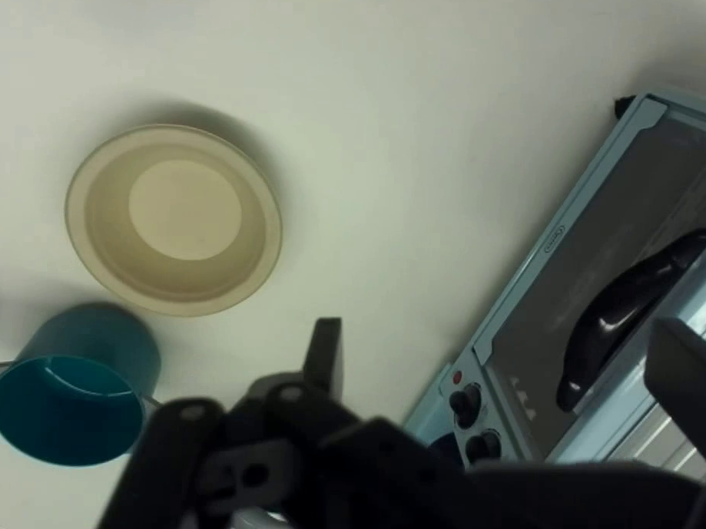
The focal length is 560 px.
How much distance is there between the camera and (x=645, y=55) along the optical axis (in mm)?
435

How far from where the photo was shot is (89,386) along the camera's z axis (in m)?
0.534

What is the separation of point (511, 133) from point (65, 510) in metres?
0.594

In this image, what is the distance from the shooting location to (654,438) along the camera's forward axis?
340 millimetres

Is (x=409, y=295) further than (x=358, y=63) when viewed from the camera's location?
Yes

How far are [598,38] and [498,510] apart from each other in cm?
44.3

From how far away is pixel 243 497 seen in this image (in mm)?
114

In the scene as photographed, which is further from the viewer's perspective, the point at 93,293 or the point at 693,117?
the point at 93,293

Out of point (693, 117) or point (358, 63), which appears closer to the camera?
point (693, 117)

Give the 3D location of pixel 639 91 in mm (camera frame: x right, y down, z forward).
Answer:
(233, -141, 449)

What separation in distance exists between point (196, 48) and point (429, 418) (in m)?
0.385

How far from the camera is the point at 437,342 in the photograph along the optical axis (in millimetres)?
548

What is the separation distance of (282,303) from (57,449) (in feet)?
0.728

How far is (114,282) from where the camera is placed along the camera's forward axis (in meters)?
0.456

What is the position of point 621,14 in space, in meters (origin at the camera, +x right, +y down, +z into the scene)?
(0.204, -0.191, 0.420)

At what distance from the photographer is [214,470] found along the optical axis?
0.103 meters

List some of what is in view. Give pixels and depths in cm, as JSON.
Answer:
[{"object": "curved black handle", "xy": [616, 316], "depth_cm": 31.9}, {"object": "oven", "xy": [539, 248], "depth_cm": 46.7}]

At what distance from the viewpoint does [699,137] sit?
1.206ft
